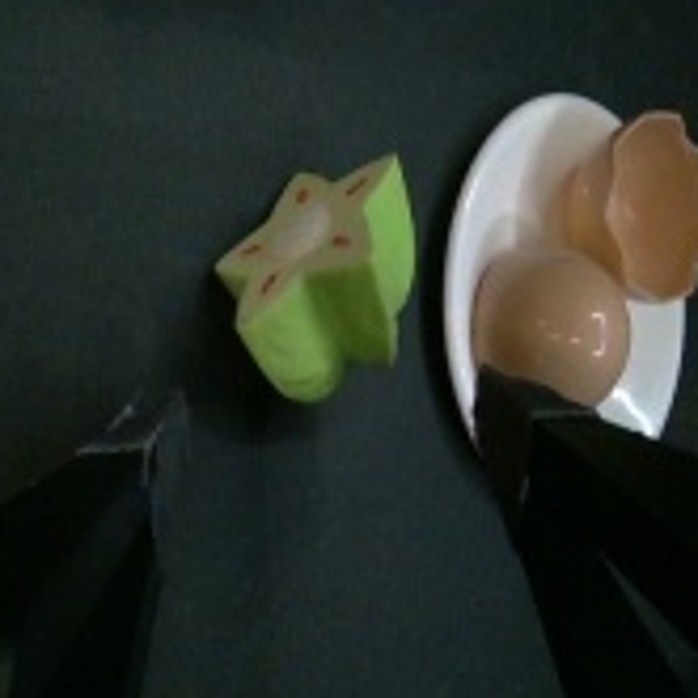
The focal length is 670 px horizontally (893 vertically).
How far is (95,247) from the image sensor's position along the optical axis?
151 mm

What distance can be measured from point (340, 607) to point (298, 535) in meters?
0.02

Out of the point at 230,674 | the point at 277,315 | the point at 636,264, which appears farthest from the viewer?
the point at 636,264

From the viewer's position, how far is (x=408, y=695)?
19.0 cm

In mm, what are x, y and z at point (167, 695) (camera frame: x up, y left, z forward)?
(-63, 44, 158)

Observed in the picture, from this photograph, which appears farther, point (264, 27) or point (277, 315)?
point (264, 27)

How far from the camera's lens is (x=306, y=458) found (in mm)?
176

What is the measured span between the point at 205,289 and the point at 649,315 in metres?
0.15

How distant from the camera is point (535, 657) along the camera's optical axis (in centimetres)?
21.1

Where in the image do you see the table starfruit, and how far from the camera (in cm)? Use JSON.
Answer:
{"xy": [323, 268], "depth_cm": 13.7}

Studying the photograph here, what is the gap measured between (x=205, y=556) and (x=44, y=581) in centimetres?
8.7

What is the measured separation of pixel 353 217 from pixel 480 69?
8.2 cm

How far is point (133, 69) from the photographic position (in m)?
0.15

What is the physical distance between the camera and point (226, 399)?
165 mm

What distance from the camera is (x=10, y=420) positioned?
0.14 m

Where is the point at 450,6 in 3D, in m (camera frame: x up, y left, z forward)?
(0.076, -0.030, 0.198)

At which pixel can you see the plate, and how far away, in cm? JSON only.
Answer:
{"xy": [513, 184], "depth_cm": 20.0}

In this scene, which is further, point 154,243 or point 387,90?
point 387,90

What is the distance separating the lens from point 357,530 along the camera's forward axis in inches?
7.19
